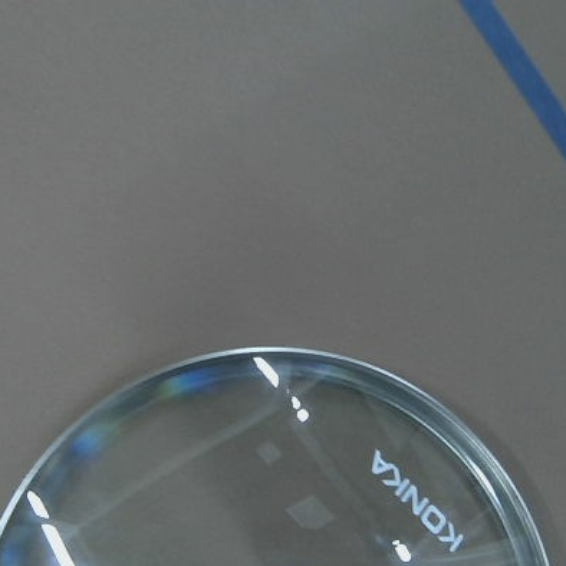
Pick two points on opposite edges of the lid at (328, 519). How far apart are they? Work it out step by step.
True size ≈ 16.7 cm
Endpoints: (2, 519), (530, 519)
Apparent size = 530 - 2 = 528 px
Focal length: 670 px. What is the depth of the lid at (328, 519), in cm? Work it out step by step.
Distance from the camera = focal length * true size / apparent size = 670 * 16.7 / 528 = 21.2 cm
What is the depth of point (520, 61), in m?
0.23
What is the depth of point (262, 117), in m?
0.22
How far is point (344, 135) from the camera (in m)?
0.22
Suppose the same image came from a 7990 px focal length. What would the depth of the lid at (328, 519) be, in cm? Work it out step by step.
Distance from the camera = focal length * true size / apparent size = 7990 * 16.7 / 528 = 252.7 cm
